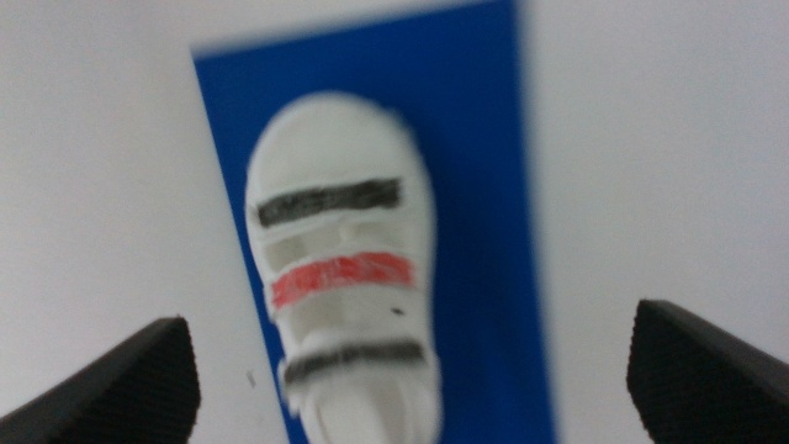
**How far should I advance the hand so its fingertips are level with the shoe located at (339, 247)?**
About 3.0 inches, forward only.

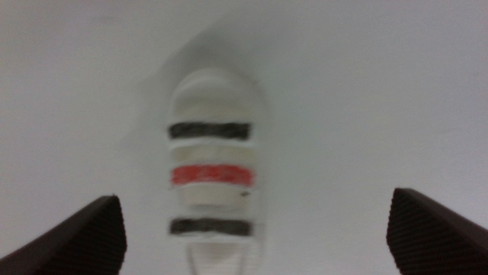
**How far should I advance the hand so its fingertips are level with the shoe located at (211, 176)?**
About 1.8 inches, forward only.

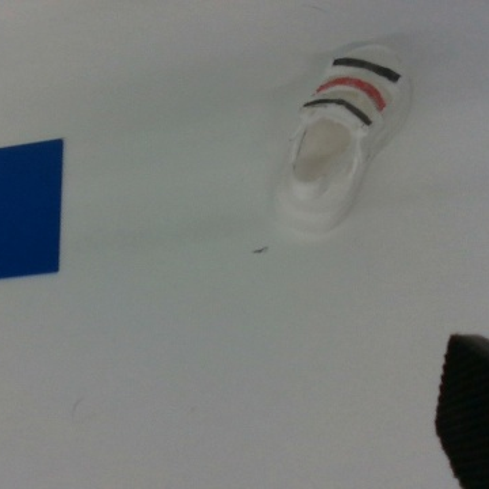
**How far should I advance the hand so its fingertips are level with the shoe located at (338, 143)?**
About 10.4 inches, forward only.

